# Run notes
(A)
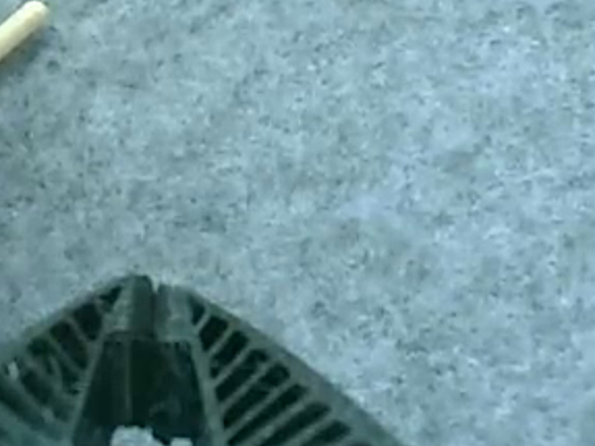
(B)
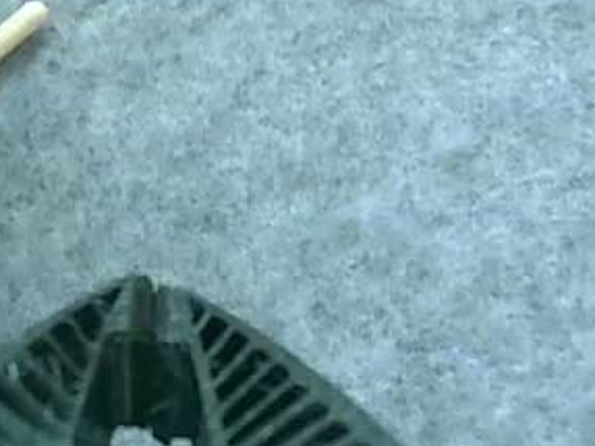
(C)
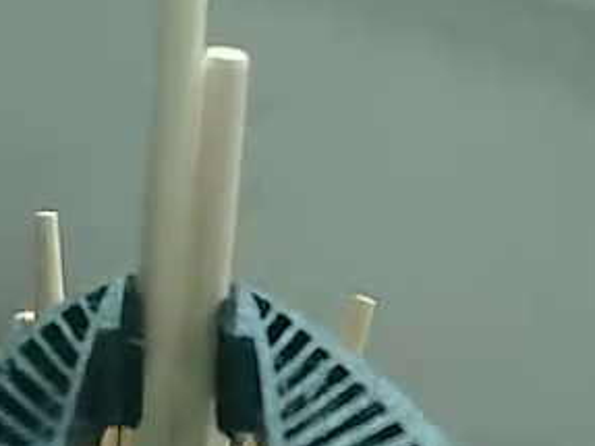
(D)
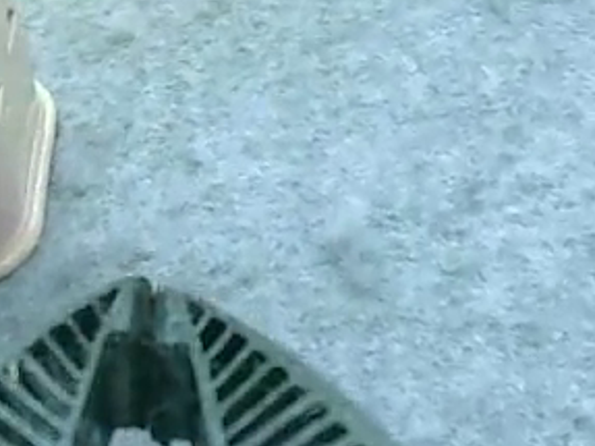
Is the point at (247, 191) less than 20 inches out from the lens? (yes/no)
yes
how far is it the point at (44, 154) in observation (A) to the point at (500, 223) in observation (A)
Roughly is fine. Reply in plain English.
That's roughly 4 inches.
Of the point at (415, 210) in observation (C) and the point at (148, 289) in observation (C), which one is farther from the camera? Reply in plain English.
That would be the point at (415, 210) in observation (C).
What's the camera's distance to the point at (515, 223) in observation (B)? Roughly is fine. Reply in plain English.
Roughly 7 inches from the viewpoint.
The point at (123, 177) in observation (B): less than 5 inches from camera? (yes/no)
no
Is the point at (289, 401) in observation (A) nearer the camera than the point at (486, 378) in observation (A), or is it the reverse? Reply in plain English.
The point at (289, 401) in observation (A), it seems.
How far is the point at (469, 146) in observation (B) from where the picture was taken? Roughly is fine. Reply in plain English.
7 inches from the camera.
